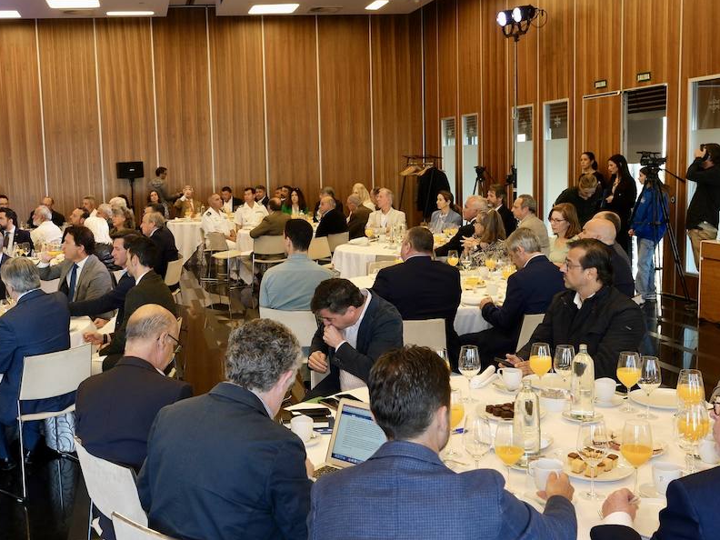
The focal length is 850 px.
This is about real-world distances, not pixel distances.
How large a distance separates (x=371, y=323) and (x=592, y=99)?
27.5ft

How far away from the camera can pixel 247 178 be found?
17326mm

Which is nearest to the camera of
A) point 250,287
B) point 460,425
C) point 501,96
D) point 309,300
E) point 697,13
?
point 460,425

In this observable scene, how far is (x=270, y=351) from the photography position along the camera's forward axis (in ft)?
8.45

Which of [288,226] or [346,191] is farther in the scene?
[346,191]

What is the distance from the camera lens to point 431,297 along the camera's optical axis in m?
5.67

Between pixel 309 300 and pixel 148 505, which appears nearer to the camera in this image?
pixel 148 505

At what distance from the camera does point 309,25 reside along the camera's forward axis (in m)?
17.3

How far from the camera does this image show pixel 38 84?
16.2 metres

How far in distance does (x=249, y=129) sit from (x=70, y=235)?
1111 cm

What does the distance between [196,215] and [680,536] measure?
45.4ft

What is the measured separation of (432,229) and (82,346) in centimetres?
689

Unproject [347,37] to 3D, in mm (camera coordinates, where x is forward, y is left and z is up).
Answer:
(17488, 273, 4767)

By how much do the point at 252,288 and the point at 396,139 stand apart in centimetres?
723

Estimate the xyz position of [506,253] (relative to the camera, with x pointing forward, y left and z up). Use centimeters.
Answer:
(747, -124, 14)

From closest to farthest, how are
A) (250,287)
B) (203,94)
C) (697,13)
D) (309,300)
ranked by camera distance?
(309,300) < (697,13) < (250,287) < (203,94)

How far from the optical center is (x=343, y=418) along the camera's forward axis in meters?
2.81

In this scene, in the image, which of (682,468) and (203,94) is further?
(203,94)

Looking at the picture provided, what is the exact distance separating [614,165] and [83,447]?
9430 mm

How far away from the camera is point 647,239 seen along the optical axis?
10138 mm

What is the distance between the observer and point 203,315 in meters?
9.98

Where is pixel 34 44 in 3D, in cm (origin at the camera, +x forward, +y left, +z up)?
(1611, 641, 446)

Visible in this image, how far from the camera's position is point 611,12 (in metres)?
11.2
